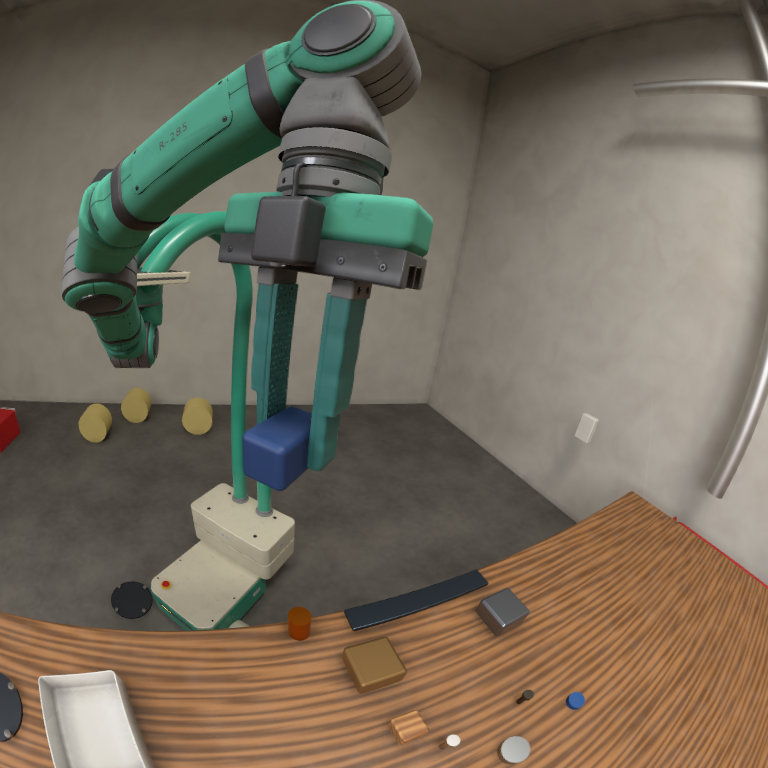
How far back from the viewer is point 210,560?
4.016 ft

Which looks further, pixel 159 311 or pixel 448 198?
pixel 448 198

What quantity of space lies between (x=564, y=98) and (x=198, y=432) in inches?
176.10

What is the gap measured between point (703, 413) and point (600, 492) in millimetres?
976

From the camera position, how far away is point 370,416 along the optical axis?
3.545 metres

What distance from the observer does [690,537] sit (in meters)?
0.893

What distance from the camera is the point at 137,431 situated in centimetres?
230.5

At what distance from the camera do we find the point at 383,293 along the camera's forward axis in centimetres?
343.0

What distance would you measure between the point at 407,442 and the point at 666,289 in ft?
8.252

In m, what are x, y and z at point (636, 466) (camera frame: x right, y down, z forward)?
(1.742, 0.569, 1.852)

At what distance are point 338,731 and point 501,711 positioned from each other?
0.297 meters

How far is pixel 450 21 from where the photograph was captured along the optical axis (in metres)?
2.000

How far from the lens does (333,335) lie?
0.640ft

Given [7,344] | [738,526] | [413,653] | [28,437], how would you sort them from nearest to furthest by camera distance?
1. [413,653]
2. [738,526]
3. [28,437]
4. [7,344]

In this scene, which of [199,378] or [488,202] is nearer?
[199,378]

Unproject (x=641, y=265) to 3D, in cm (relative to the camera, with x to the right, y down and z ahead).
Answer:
(179.3, -82.5, 179.6)

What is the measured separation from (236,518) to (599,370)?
8.142 ft

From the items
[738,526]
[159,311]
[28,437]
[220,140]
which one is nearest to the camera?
[220,140]

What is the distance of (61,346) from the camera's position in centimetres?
215.8

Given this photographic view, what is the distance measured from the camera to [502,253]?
3037 mm

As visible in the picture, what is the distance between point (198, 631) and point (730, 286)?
276.5cm

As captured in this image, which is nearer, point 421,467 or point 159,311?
point 159,311

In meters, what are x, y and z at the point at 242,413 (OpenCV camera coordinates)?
(-0.552, 0.115, 1.247)
